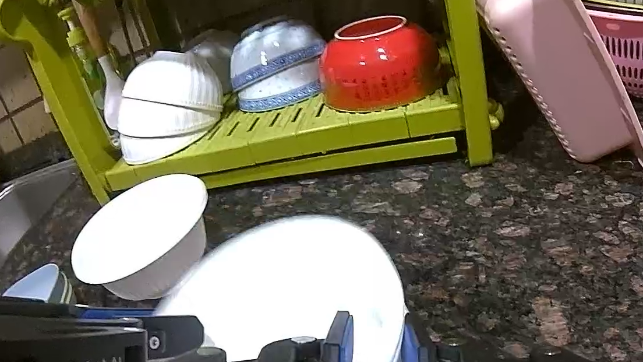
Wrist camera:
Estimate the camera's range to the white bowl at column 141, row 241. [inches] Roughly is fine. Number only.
13
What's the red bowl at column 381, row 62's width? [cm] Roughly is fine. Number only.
11
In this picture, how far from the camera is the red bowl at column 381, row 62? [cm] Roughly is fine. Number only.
35
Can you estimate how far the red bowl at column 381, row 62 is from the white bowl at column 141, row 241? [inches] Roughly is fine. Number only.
10
